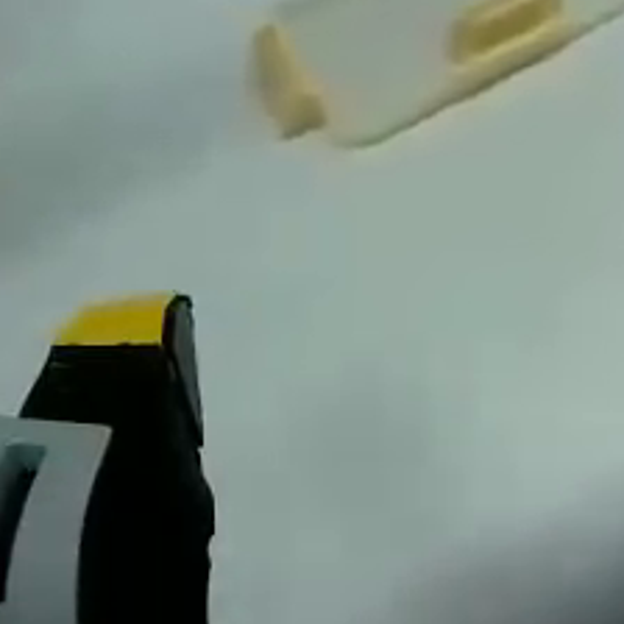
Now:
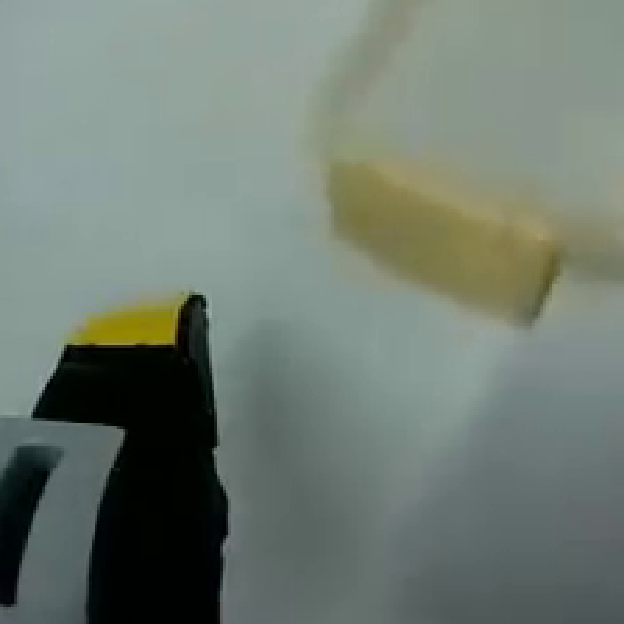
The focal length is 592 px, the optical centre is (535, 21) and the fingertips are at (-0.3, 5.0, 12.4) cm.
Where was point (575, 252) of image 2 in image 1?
[331, 123]
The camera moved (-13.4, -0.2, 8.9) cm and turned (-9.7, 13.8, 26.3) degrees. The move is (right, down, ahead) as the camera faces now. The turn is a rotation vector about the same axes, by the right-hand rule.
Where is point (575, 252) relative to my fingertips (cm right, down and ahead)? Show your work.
Same point in image 1: (331, 123)
Lens distortion: large, but it has little effect on this depth
Without the rotation = (331, 123) rotated by (9.7, -13.8, -26.3) degrees = (220, 150)
Parallax in x = 220 - 575 = -355 px
Pixels from centre = 220 - 535 = -315 px
Depth = (focal length * move right - pixels from centre * move ahead) / parallax = (592 * (-13.4) - (-315) * 8.9) / (-355) = (-7932.8 - (-2803.5)) / (-355) = -5129.3 / (-355) = 14.4 cm
Right of the camera ≈ 1.0 cm
Down from the camera ≈ 6.0 cm
Offset = (right, down, depth) - fingertips = (1.0, 6.0, 14.4) - (-0.3, 5.0, 12.4) = (1.3, 1.0, 2.0) cm
Is that point where the fingertips would close? no
